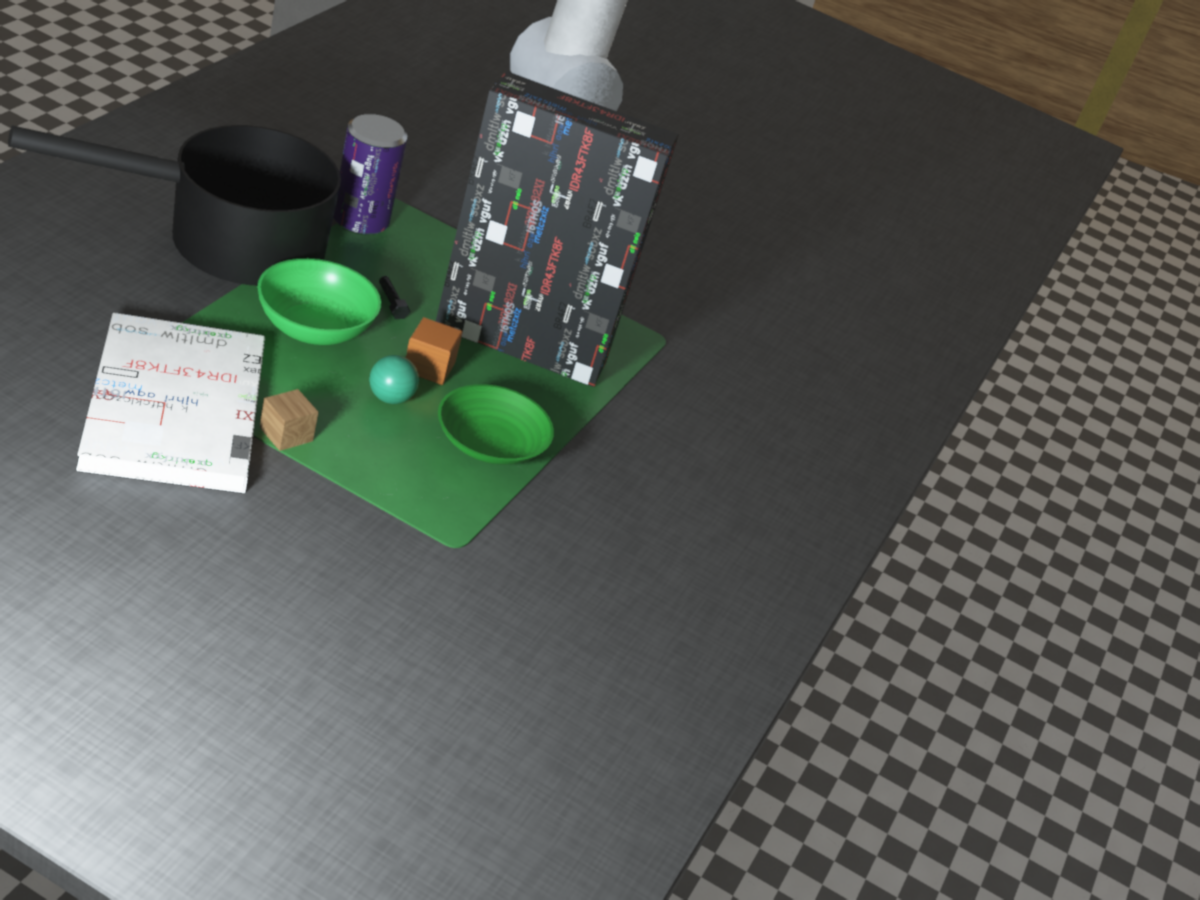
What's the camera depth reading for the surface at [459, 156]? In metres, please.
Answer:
2.07
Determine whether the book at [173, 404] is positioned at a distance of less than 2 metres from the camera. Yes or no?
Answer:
Yes
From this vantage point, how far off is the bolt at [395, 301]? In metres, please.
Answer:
1.76
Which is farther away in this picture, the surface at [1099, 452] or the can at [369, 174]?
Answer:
surface at [1099, 452]
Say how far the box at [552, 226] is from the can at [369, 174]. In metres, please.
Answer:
0.27
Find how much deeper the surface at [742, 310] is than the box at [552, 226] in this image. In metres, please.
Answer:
0.29
